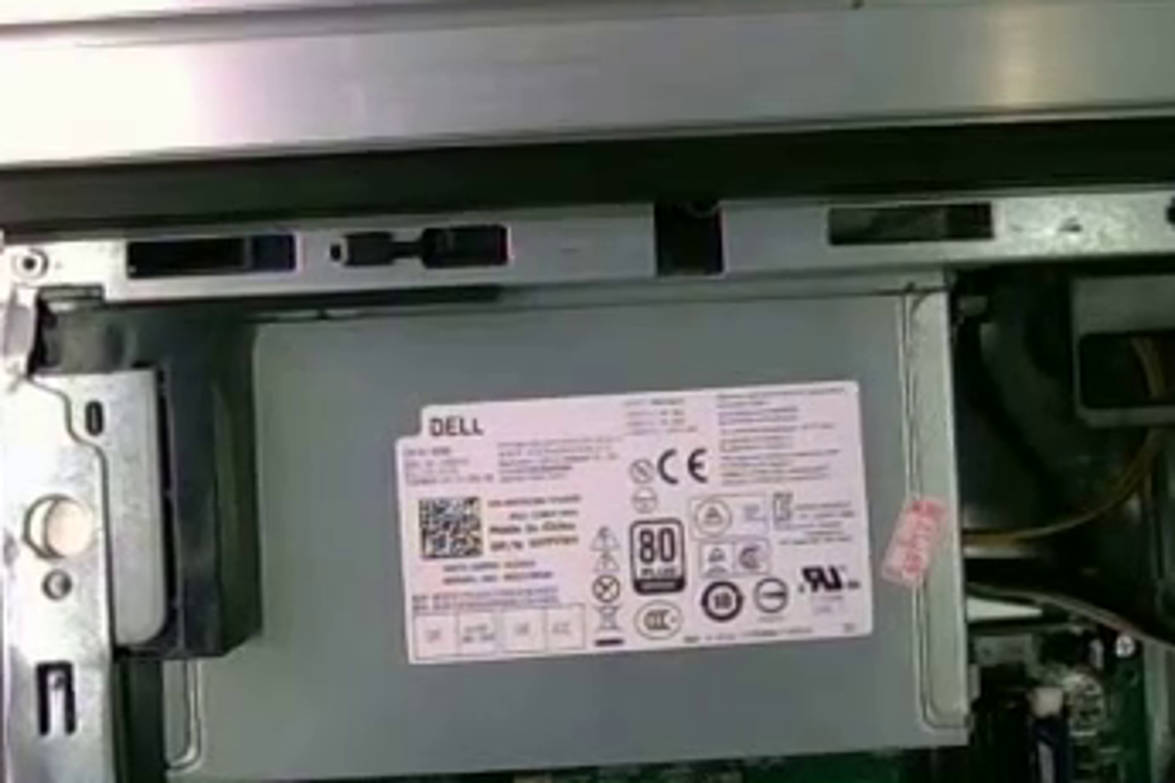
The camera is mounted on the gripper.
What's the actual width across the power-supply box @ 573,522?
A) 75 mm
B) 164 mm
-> A)
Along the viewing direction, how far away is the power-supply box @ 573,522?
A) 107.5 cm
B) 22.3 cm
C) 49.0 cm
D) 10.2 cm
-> B)
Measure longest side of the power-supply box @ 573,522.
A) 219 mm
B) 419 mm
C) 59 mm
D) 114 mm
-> D)
